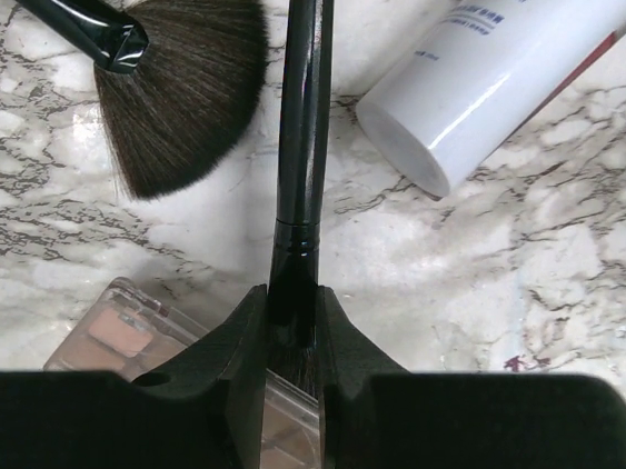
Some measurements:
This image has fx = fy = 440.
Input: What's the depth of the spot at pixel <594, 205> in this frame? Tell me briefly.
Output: 7.8 inches from the camera.
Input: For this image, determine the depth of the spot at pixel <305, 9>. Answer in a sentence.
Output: The depth is 4.5 inches.
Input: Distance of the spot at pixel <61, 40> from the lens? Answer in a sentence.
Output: That's 5.5 inches.
